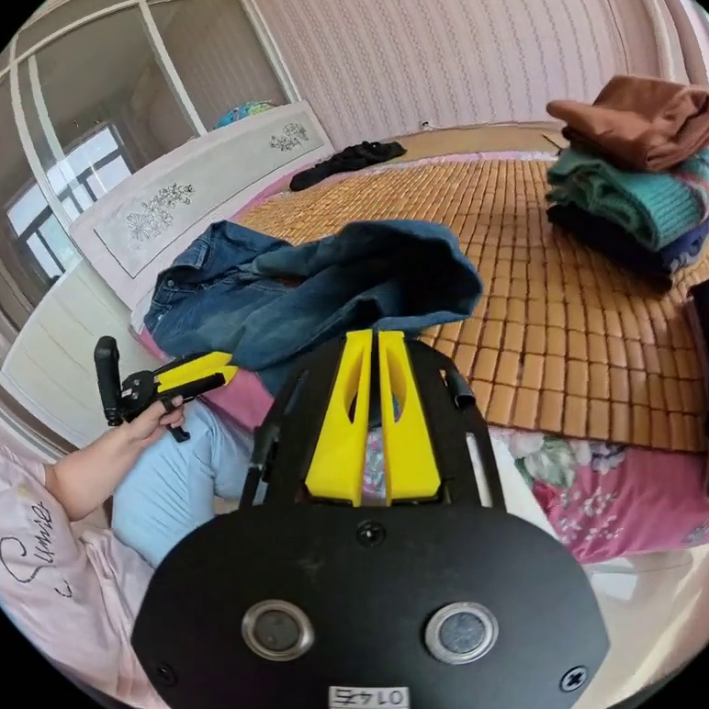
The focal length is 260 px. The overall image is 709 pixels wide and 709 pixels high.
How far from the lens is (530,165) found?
51.6 cm

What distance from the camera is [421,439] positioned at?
0.231 feet

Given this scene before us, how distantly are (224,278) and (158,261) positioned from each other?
2.870 feet

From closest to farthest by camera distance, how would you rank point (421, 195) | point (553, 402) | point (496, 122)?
point (553, 402) → point (421, 195) → point (496, 122)

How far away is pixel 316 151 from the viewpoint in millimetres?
1635

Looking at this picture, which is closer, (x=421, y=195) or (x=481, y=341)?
(x=481, y=341)

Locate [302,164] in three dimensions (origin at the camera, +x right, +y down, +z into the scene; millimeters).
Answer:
(-408, -1378, 1570)

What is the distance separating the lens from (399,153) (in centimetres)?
97.6

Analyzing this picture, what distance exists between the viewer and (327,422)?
7.8 cm

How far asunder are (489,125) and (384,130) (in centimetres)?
81.9

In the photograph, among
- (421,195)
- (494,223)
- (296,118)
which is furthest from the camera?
(296,118)

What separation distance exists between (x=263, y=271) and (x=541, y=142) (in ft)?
3.725

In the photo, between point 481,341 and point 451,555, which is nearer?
point 451,555

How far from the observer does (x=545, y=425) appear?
0.198 metres

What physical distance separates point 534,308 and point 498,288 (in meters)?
0.058

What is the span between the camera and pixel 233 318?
0.479 meters

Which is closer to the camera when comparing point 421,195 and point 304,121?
point 421,195

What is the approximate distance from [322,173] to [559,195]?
1166mm

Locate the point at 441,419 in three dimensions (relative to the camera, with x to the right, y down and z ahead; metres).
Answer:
(0.026, 0.020, 0.075)

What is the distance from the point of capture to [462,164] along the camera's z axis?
651 mm

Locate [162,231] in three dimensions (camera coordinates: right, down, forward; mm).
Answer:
(-1022, -609, 1047)

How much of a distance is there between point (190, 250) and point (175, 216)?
0.903 m

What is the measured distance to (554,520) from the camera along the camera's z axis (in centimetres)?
15.5
